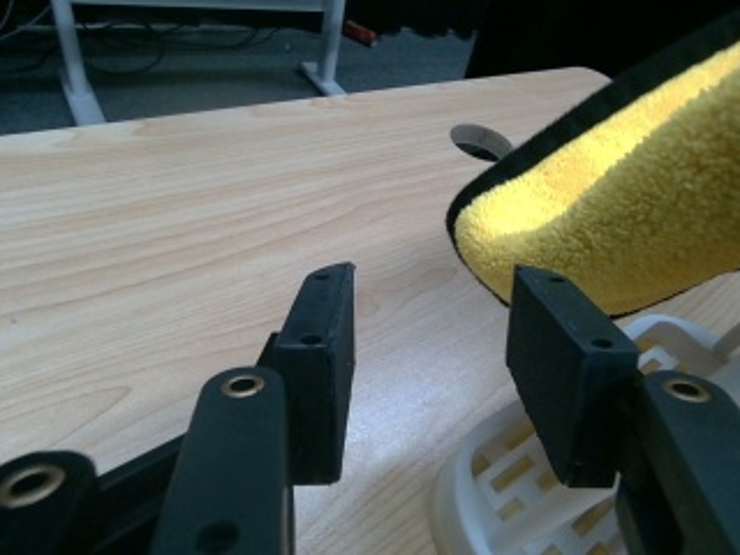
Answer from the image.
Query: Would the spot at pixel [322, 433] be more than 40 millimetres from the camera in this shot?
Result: Yep.
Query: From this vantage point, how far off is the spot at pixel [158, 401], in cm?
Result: 18.6 centimetres.
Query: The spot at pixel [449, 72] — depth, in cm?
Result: 207.7 centimetres.
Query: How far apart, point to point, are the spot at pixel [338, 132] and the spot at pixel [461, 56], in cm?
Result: 212.6 centimetres.
